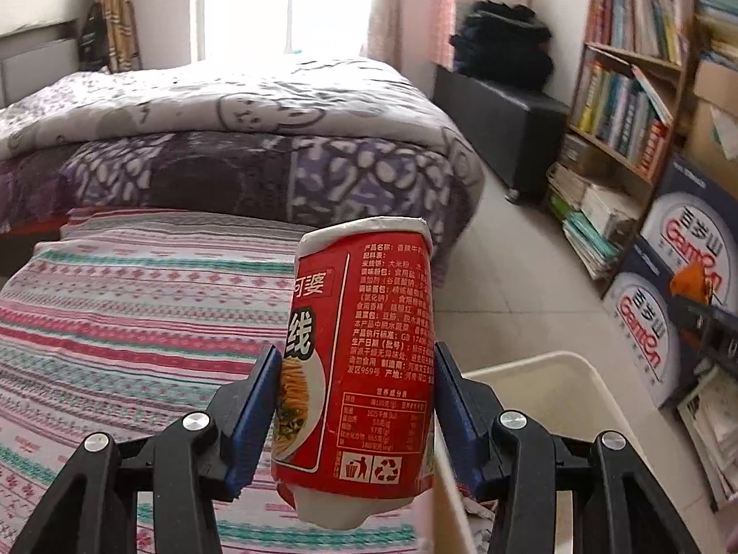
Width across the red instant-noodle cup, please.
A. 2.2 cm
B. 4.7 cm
B.
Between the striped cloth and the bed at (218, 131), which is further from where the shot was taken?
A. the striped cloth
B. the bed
B.
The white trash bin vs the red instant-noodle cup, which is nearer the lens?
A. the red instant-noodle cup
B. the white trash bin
A.
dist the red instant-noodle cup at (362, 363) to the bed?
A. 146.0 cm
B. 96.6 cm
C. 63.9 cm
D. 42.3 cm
C.
